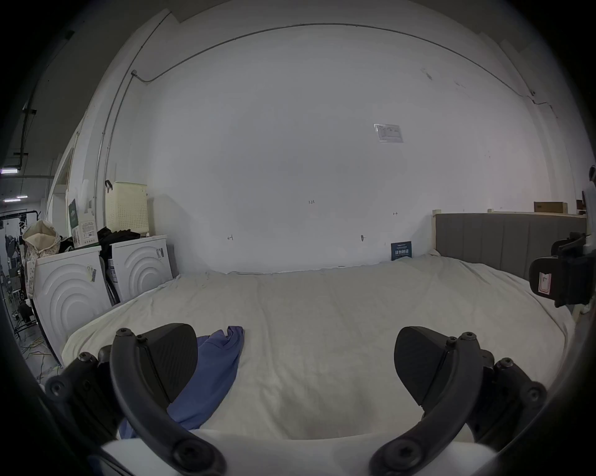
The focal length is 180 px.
distance from camera to point 396,243?
About 1178 millimeters.
Please report the distance between the lens and point 301,312.
About 590 millimeters.
Looking at this photo, what's the depth of point 351,198?
About 1183 millimeters.
Point 351,198 from point 309,158, distance?
About 414 millimeters.
Which one is less deep in the scene, point 379,293 or point 342,242?
Point 379,293.
Based on this photo, what's the distance between point 342,242 and point 422,251?
About 666 millimeters.
Checking: how far is point 379,293 from point 301,312?
About 330 millimeters.
What is the depth value of point 422,251?
About 1156 millimeters.
